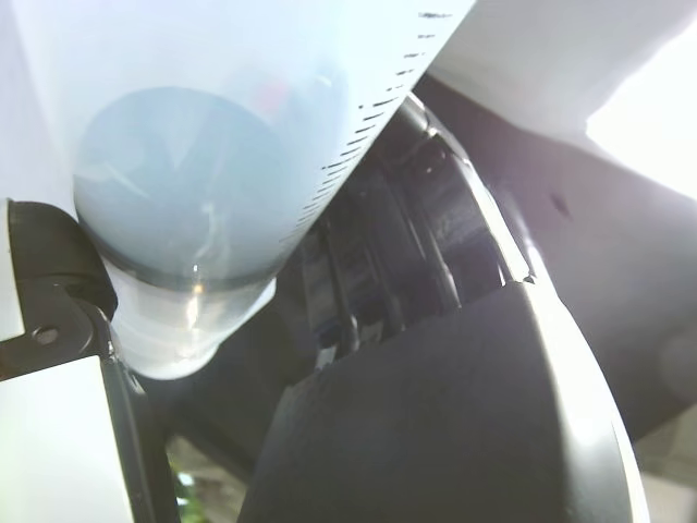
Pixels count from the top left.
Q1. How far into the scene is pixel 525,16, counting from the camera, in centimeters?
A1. 38.4 centimeters

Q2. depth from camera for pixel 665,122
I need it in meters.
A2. 0.426 meters

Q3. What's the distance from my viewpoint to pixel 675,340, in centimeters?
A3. 77.1 centimeters

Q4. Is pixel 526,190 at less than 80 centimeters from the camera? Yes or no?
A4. Yes

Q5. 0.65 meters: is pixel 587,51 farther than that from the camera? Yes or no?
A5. No

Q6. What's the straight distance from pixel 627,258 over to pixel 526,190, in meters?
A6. 0.257 meters

